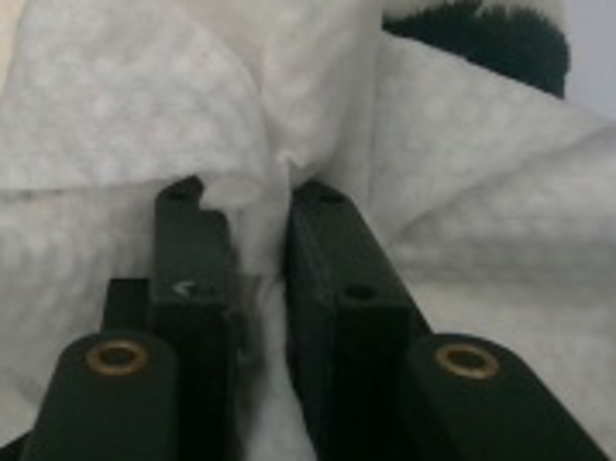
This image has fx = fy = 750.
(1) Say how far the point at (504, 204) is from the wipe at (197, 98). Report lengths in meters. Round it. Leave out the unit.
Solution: 0.04
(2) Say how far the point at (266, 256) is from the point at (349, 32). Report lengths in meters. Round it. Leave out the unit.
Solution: 0.03
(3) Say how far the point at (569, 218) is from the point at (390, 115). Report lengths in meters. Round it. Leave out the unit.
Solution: 0.03
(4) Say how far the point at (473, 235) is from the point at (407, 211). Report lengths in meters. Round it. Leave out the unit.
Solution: 0.01
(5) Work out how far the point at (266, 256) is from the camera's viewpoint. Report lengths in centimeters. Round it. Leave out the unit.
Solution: 10
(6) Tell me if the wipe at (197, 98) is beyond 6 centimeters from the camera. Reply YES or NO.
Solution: YES.
